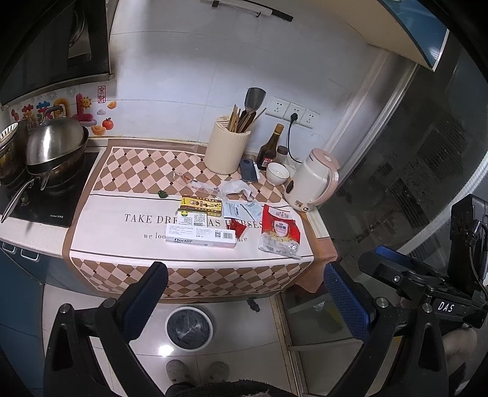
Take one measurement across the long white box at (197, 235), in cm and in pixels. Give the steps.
True span ~ 21.4 cm
Edges: (165, 232), (235, 239)
Apparent span = sqrt((235 - 165)**2 + (239 - 232)**2) = 70 px
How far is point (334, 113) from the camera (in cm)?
79.3
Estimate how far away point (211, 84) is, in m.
0.619
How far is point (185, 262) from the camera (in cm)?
49.7
